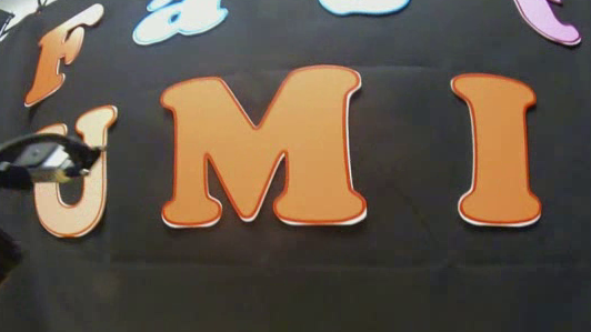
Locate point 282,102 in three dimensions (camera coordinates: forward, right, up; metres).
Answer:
(0.619, -0.021, 0.128)

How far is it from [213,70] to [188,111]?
106mm

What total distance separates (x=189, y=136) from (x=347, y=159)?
0.293 m

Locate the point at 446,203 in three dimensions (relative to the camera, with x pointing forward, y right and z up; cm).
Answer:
(53.7, 24.2, -5.7)

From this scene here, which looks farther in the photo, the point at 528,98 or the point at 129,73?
the point at 129,73

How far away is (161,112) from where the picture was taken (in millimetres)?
679

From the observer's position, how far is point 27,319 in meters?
0.688

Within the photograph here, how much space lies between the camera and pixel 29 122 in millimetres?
802

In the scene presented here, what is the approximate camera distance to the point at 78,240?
67.9 centimetres

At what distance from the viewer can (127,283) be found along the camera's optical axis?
63.4 cm

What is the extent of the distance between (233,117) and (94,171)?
1.120 feet

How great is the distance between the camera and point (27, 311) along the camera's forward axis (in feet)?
2.275

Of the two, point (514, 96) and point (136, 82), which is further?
point (136, 82)

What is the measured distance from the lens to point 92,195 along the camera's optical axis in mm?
688

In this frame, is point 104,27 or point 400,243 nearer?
point 400,243

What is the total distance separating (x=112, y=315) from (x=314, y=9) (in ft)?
2.744

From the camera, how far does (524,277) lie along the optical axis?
49.0 cm

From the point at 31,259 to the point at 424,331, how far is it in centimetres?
94.3

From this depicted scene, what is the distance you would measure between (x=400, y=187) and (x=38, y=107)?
0.940 m

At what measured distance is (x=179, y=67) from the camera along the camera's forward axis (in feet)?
2.283

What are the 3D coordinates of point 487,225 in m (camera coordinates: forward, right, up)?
(0.517, 0.314, -0.091)
